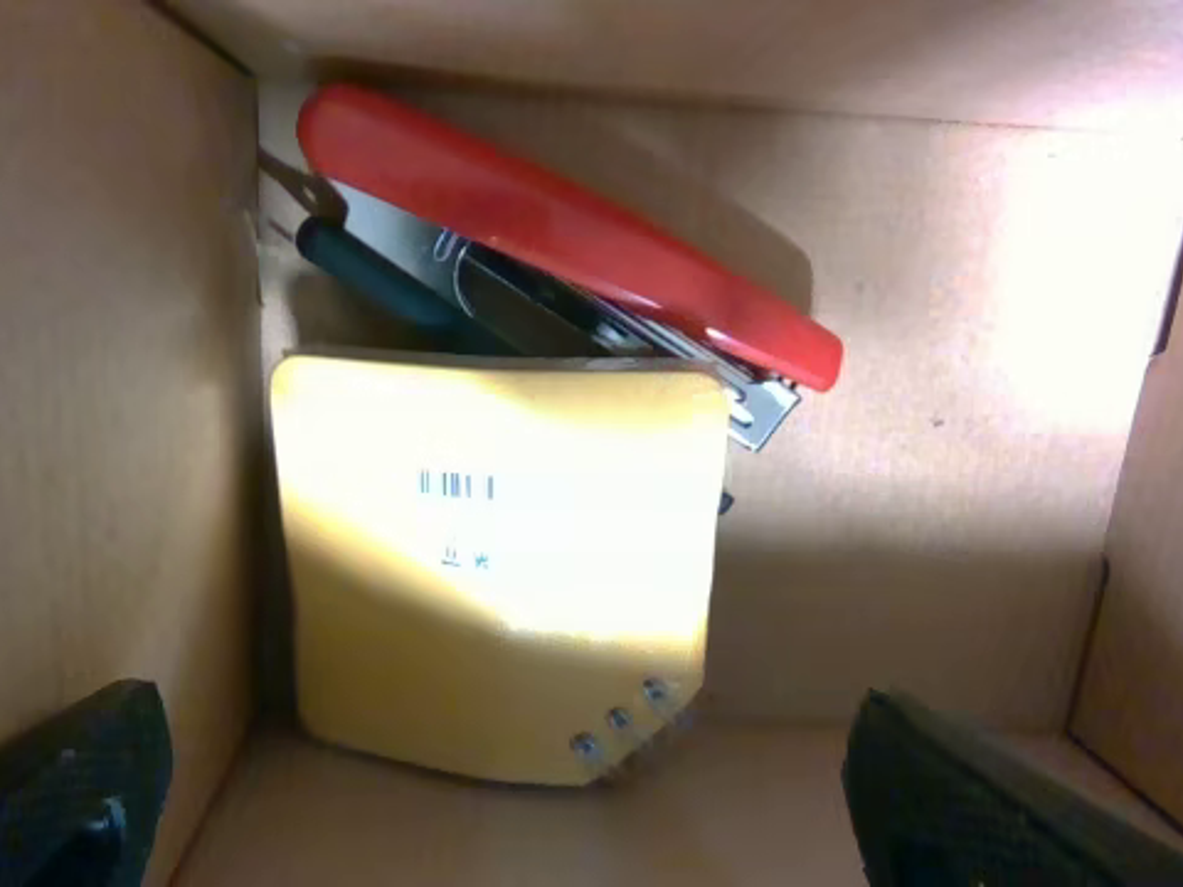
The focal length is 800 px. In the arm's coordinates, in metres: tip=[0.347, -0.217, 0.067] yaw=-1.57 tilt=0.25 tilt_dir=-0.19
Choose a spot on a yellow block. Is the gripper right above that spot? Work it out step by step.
Yellow block: pixel (504, 491)
Spot straight below the gripper: (482, 573)
Error right in the picture ~ 0.003 m
Error up in the picture ~ 0.016 m
Picture right, in the arm's axes = (cos(yaw), sin(yaw)) = (cos(-1.57), sin(-1.57)) = (0.001, -1.000)
Picture up, in the arm's axes = (-sin(yaw), cos(yaw)) = (1.000, 0.001)
Move = error right * picture right + error up * picture up = 0.003 * (0.001, -1.000) + 0.016 * (1.000, 0.001) = (0.016, -0.003) m
Target = tip + move = (0.347, -0.217) + (0.016, -0.003) = (0.363, -0.220) m
Distance to move = sqrt(0.016**2 + (-0.003)**2) = 0.016 m
Lined up (within 0.02 m)? 0.016 < 0.02, so yes
